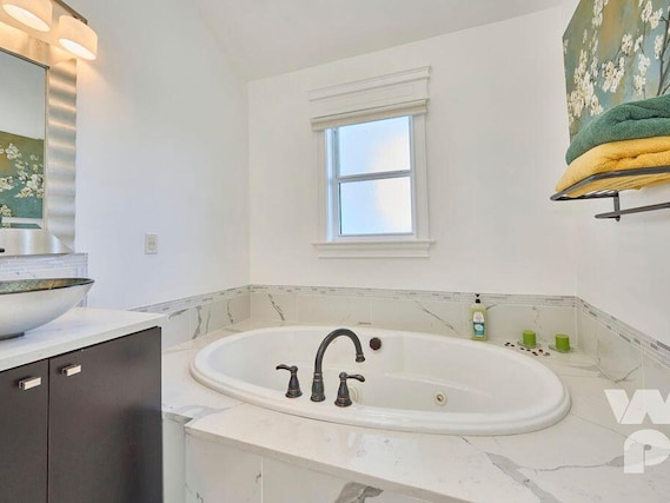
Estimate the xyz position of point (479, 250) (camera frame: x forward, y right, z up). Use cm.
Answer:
(186, 86, 1)

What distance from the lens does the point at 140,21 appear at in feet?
5.57

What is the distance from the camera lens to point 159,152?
5.81 feet

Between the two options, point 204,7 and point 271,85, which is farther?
point 271,85

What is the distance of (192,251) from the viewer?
198 centimetres

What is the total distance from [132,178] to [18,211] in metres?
0.49

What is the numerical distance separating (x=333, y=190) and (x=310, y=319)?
0.93 m

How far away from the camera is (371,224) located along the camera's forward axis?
7.25 feet

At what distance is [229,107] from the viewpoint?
2279 millimetres

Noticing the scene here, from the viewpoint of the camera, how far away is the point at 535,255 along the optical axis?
5.74 ft

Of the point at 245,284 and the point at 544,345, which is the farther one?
the point at 245,284

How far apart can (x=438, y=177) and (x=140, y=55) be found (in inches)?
68.9

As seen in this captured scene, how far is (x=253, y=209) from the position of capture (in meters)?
2.45

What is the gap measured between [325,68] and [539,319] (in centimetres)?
211

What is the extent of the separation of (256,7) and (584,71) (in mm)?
1846

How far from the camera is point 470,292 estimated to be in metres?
1.88

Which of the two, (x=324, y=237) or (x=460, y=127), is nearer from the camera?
(x=460, y=127)

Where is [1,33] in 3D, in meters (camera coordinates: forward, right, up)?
(1.20, -1.19, 0.78)

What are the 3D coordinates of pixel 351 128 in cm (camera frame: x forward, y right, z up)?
(226, 12, 87)

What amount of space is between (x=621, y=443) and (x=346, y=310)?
4.87 feet

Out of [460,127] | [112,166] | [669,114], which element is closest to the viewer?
[669,114]

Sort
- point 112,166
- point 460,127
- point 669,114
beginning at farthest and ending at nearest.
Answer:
point 460,127
point 112,166
point 669,114

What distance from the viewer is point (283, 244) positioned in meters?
2.36
